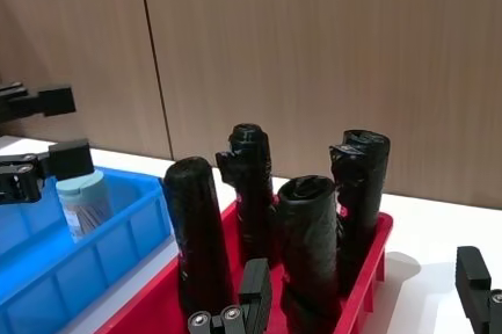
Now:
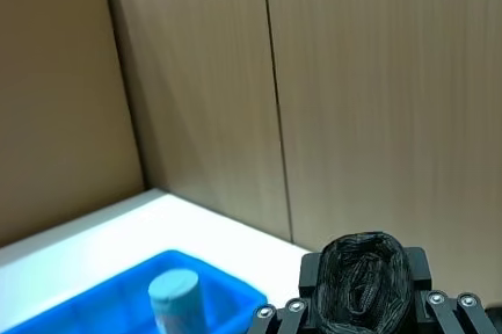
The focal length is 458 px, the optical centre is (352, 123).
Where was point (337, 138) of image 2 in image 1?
[212, 57]
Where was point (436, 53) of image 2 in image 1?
out of view
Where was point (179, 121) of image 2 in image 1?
[35, 60]
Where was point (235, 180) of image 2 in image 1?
[108, 111]
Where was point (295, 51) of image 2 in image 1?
out of view
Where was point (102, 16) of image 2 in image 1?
out of view
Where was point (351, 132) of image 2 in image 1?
[224, 50]
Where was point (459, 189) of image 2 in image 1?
[317, 85]
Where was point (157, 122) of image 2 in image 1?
[6, 64]
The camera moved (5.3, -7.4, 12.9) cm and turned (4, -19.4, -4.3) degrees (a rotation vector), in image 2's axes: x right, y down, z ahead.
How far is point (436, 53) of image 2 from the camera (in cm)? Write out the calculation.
In image 1: out of view, so can't triangulate
Estimated depth ~ 46.1 cm
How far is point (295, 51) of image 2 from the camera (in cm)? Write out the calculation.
In image 1: out of view, so can't triangulate
Estimated depth ~ 57.9 cm
